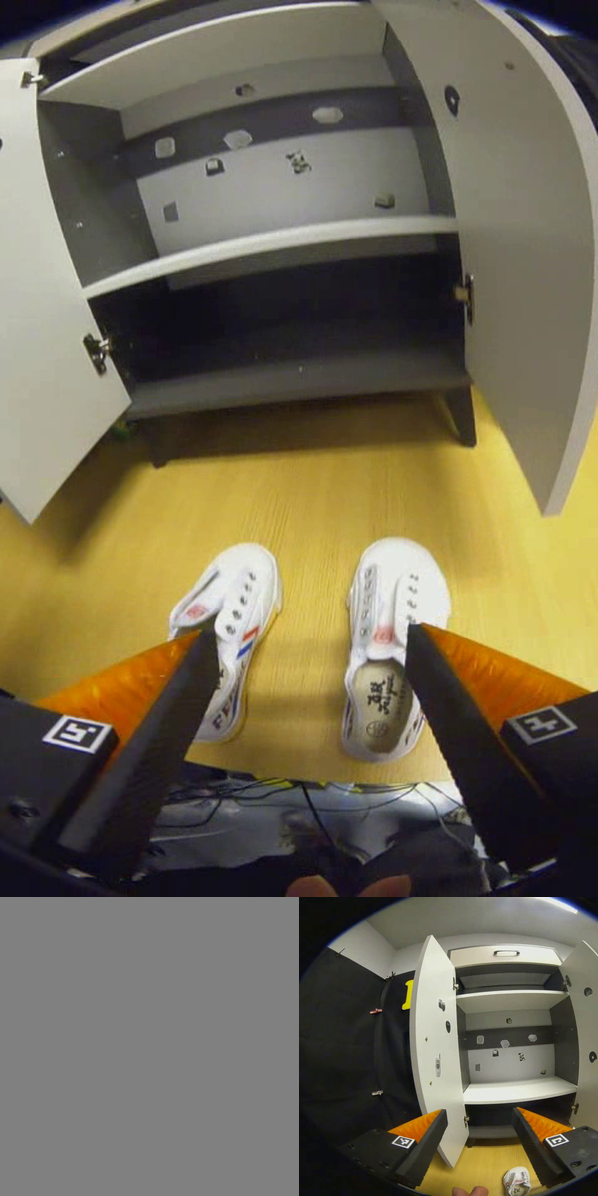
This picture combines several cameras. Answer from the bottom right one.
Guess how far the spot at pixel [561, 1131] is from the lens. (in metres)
0.056 m

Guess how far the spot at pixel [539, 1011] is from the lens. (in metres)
0.597 m

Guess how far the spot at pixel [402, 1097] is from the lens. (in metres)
0.947 m

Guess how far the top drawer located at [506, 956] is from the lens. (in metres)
0.398 m

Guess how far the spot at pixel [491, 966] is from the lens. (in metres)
0.456 m

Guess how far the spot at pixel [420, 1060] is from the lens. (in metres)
0.238 m

